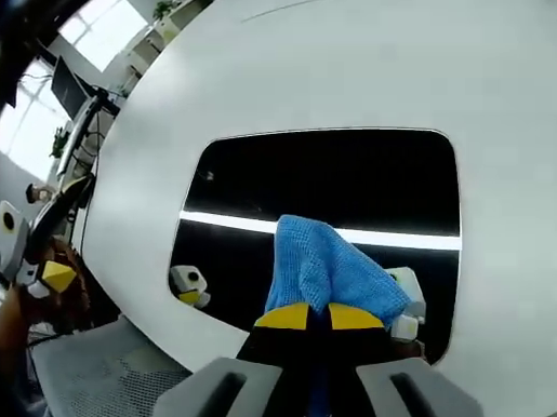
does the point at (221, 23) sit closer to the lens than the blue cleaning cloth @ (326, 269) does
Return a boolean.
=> false
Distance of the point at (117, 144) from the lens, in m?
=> ~0.423m
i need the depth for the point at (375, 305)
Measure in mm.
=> ~98mm
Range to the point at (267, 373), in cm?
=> ~5.5cm
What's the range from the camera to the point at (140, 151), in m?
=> ~0.327m
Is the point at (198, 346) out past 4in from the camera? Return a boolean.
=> true
